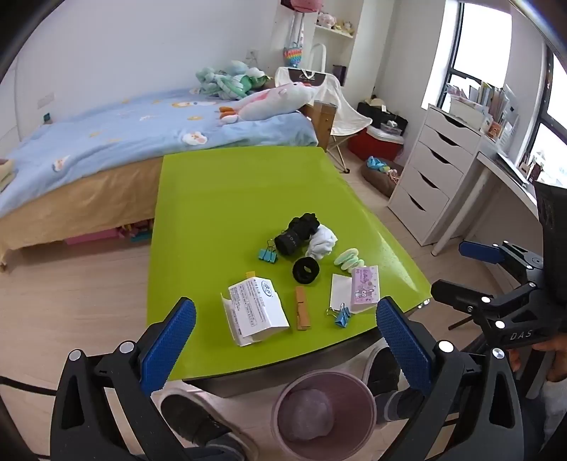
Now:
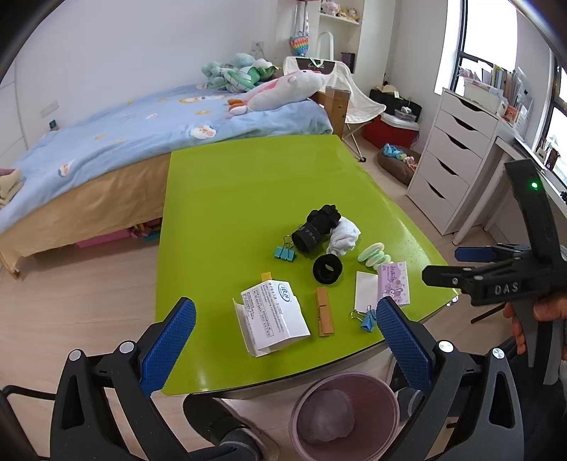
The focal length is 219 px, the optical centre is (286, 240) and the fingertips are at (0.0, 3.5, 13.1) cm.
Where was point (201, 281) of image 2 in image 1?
[192, 277]
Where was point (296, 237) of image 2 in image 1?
[279, 241]
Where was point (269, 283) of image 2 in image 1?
[253, 280]
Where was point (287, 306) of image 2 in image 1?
[269, 300]
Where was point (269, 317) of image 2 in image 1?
[253, 309]
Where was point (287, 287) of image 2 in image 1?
[269, 284]
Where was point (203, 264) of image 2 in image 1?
[194, 263]
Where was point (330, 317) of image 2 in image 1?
[307, 313]
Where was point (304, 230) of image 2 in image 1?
[286, 235]
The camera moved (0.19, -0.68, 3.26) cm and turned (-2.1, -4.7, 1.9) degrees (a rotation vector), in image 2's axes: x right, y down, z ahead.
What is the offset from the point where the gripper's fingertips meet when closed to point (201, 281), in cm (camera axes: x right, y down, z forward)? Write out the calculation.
Same point in image 1: (192, 277)
Lens distortion: too large to triangulate
Depth ≈ 26.9 cm
Right of the camera ≈ -11.1 cm
Down from the camera ≈ 5.4 cm
Offset = (right, down, depth) − fingertips = (-11.1, 5.4, 26.9) − (0.0, 3.5, 13.1) = (-11.1, 1.9, 13.8) cm
Between the fingers? no
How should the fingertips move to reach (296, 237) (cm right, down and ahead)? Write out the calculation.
Same point in image 1: (279, 241)
Lens distortion: small
Without the rotation = (279, 241) rotated by (2.1, 4.7, -1.9) degrees = (297, 233)
Shift in y = 233 − 237 = -4 px, too small to triangulate
Depth ≈ 28.5 cm
Right of the camera = (x − centre x) × depth ÷ focal length = (296 − 286) × 28.5 ÷ 219 = 1.3 cm
Down from the camera = (y − centre y) × depth ÷ focal length = (237 − 240) × 28.5 ÷ 219 = -0.4 cm
Offset = (right, down, depth) − fingertips = (1.3, -0.4, 28.5) − (0.0, 3.5, 13.1) = (1.3, -3.9, 15.4) cm
Between the fingers? no
